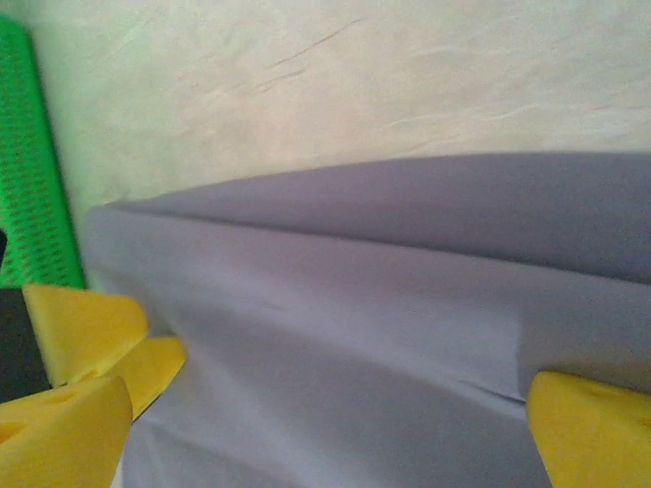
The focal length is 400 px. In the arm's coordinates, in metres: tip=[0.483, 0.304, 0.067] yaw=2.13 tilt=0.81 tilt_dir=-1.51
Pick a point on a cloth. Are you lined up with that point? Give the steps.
Cloth: at (387, 336)
Going straight down, the gripper lands at: (423, 344)
Error right in the image ≈ -0.014 m
Error up in the image ≈ 0.000 m
Image right, in the arm's axes = (cos(yaw), sin(yaw)) = (cos(2.13), sin(2.13)) = (-0.531, 0.848)
Image up, in the arm's axes = (-sin(yaw), cos(yaw)) = (-0.848, -0.531)
Move = error right × image right + error up × image up = -0.014 × (-0.531, 0.848) + 0.000 × (-0.848, -0.531) = (0.007, -0.012) m
Target = tip + move = (0.483, 0.304) + (0.007, -0.012) = (0.490, 0.292) m
Distance to move = √(0.007² + (-0.012)²) = 0.014 m
Lined up (within 0.02 m)? 0.014 < 0.02, so yes
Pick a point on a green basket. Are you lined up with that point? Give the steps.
Green basket: at (31, 173)
Going straight down, the gripper lands at: (423, 344)
Error right in the image ≈ -0.362 m
Error up in the image ≈ 0.074 m
Image right, in the arm's axes = (cos(yaw), sin(yaw)) = (cos(2.13), sin(2.13)) = (-0.531, 0.848)
Image up, in the arm's axes = (-sin(yaw), cos(yaw)) = (-0.848, -0.531)
Move = error right × image right + error up × image up = -0.362 × (-0.531, 0.848) + 0.074 × (-0.848, -0.531) = (0.129, -0.346) m
Target = tip + move = (0.483, 0.304) + (0.129, -0.346) = (0.612, -0.042) m
Distance to move = √(0.129² + (-0.346)²) = 0.369 m
Lined up (within 0.02 m)? 0.369 ≥ 0.02, so no
